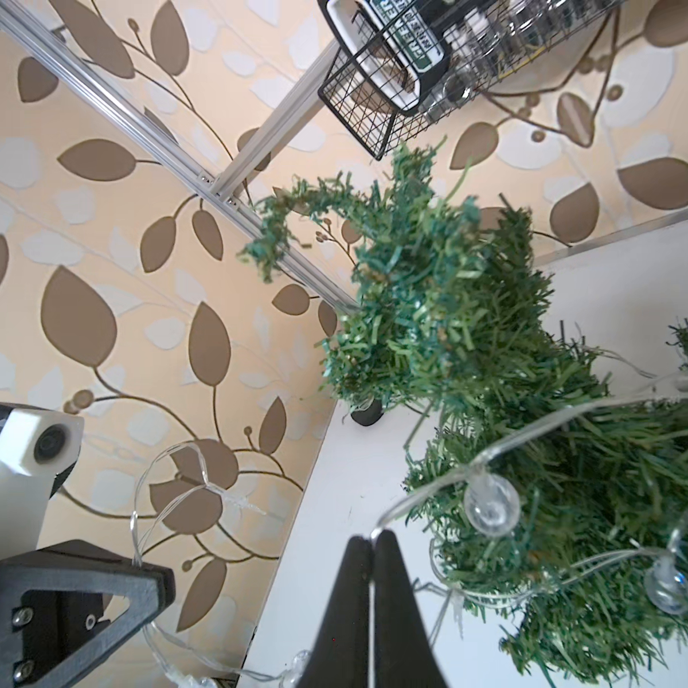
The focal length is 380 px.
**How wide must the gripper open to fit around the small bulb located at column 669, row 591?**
0.7 in

